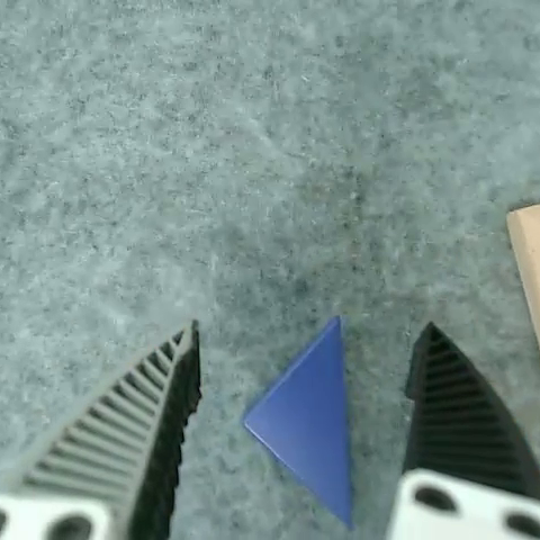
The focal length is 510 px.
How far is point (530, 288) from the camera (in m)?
0.18
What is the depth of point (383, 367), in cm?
17.7
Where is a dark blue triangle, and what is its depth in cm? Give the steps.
Location: (309, 422)
Endpoints: (247, 427), (348, 420)
Size in pixels = sqrt((348 - 247)^2 + (427 - 420)^2) = 101 px
Real size ≈ 3.3 cm
Depth = focal length * real size / size in pixels = 510 * 3.3 / 101 = 16.7 cm
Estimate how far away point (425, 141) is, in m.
0.19
